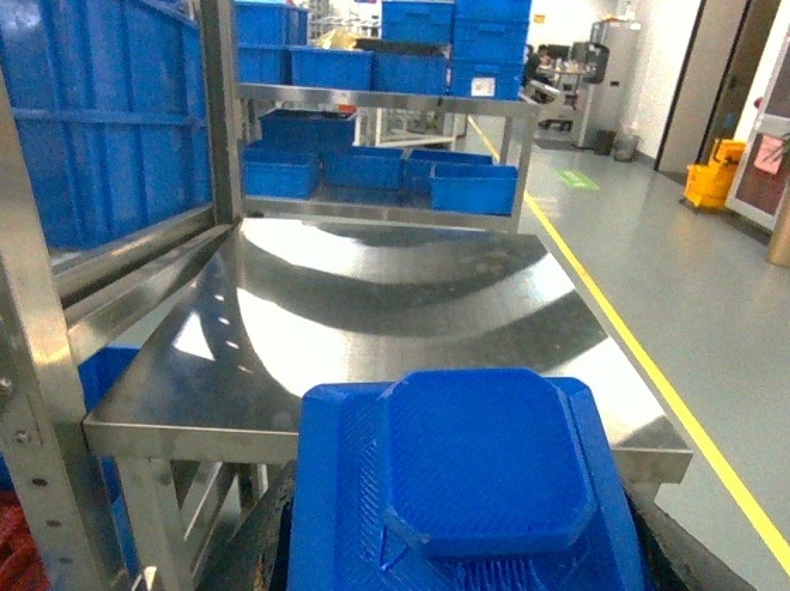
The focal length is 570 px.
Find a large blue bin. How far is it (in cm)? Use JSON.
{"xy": [465, 542], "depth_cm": 6.3}
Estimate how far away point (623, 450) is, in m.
0.504
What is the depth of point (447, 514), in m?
0.065
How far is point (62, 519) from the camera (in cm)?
50.3
